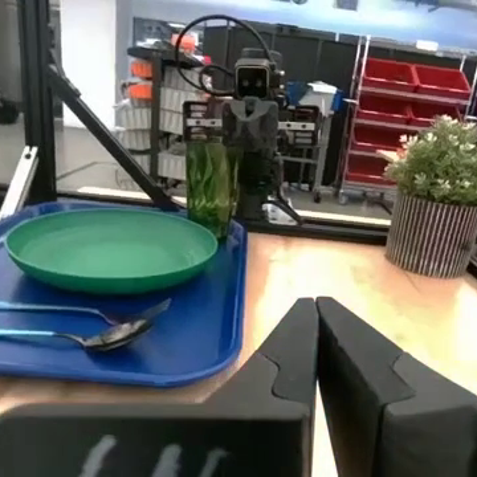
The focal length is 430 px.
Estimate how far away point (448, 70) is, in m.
4.127
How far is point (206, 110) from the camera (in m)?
0.573
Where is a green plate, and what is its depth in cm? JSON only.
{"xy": [100, 251], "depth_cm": 56.1}
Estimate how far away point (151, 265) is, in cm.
54.0
